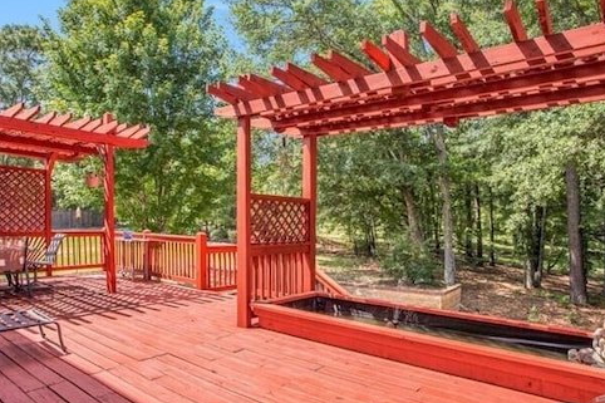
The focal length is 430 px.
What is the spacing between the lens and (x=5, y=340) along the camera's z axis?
4.06 metres

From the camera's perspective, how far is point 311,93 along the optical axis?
12.8 feet

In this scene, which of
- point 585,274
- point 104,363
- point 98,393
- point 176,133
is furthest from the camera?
point 585,274

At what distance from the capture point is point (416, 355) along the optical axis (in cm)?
343

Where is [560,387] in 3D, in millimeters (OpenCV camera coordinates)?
(1704, 1228, 2776)

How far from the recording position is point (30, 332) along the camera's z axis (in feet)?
14.4

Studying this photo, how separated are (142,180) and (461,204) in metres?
11.7

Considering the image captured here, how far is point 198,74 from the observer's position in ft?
34.2

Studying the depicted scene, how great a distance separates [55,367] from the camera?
334cm

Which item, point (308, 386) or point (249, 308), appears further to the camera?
point (249, 308)

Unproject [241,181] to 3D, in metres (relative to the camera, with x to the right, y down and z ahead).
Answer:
(-0.67, -0.22, 4.69)

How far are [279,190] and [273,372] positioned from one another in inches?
348

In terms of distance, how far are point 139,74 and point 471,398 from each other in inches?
375

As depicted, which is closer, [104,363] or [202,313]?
[104,363]

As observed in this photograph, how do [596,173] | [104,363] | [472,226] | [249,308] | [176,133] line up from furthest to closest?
[472,226]
[176,133]
[596,173]
[249,308]
[104,363]

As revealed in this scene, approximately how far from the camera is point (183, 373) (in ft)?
10.6

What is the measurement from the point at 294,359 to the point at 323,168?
8152mm

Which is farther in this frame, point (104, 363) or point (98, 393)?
point (104, 363)

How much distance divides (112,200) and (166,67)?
14.5ft

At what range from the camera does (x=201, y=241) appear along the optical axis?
6.77 meters

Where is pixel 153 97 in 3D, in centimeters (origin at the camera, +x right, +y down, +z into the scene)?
(-339, -236, 978)

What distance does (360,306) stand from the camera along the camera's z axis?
4912mm

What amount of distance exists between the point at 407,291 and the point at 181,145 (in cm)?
607
